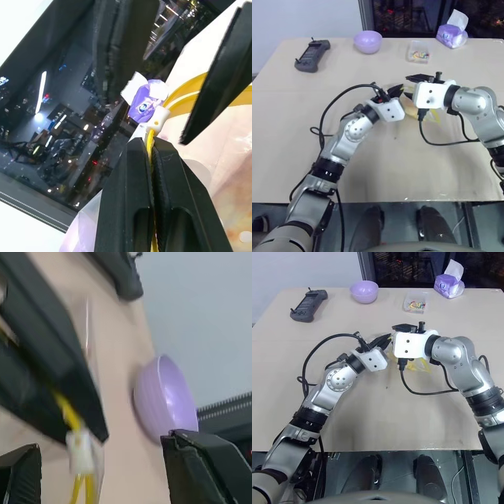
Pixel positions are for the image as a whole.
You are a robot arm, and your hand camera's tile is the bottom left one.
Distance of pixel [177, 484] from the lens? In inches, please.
approximately 3.4 in
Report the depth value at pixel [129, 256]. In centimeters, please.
approximately 61.1 cm
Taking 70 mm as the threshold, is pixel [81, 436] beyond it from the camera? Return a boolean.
true
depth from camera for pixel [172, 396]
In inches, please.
approximately 20.5 in
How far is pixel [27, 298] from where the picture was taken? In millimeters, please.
approximately 106 mm
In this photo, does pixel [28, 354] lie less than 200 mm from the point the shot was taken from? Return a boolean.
true
